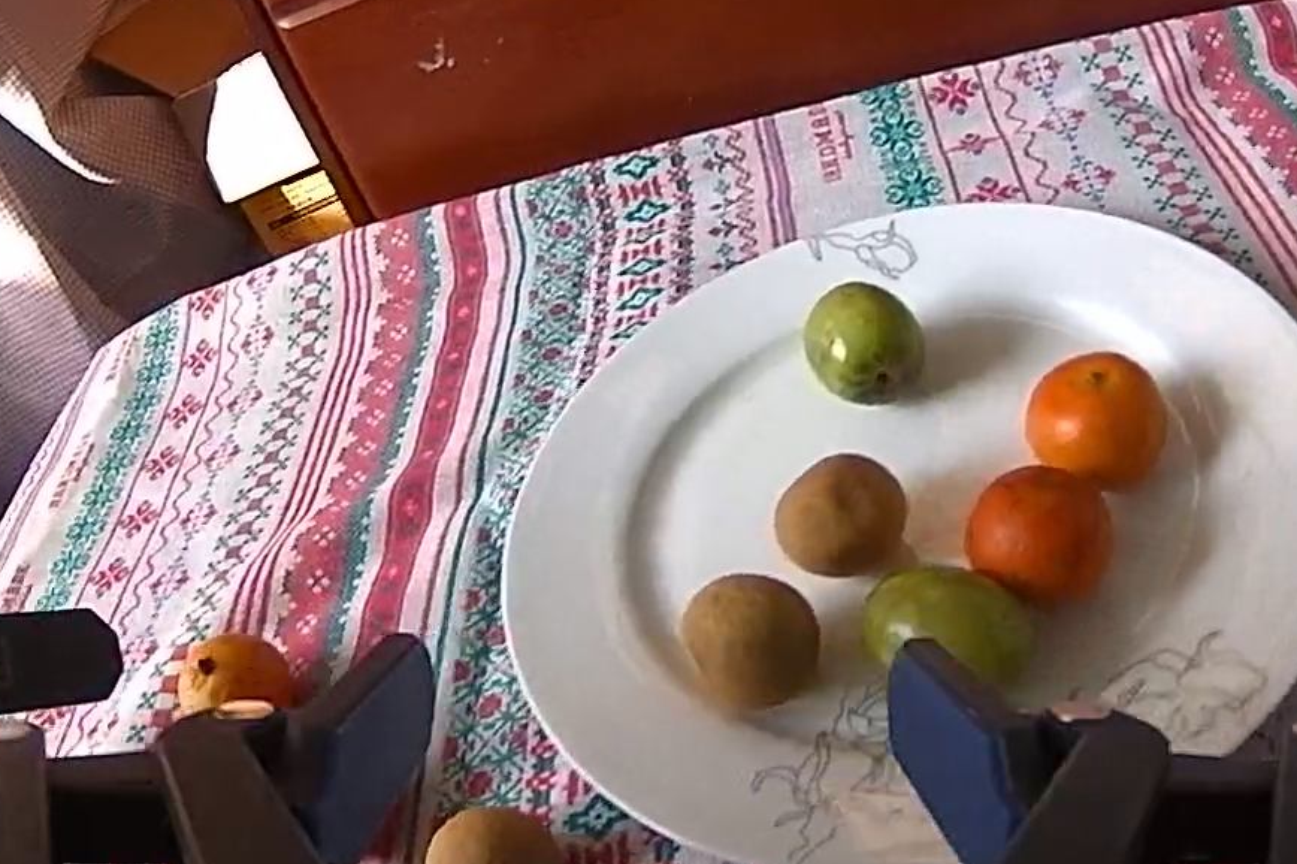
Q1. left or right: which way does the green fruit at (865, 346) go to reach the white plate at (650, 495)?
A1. left

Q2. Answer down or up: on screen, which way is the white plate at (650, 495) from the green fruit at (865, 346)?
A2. down

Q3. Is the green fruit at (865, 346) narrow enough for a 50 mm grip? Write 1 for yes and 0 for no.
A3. 1

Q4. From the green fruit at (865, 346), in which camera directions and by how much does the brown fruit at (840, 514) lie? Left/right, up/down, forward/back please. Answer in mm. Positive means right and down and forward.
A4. -12, 38, -36

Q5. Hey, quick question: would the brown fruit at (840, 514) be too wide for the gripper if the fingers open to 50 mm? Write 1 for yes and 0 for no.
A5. 0

